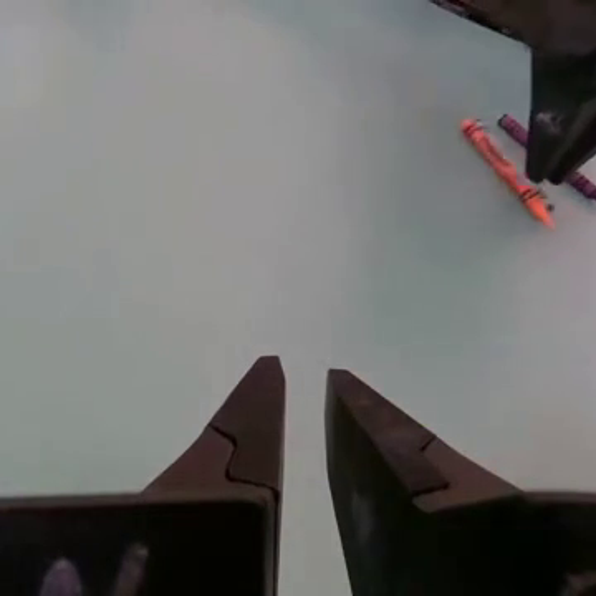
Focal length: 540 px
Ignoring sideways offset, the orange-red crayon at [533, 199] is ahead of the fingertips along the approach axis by 21.8 centimetres.
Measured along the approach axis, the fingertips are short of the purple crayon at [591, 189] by 24.3 centimetres.
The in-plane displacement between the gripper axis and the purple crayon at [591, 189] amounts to 19.7 centimetres right and 0.4 centimetres up.
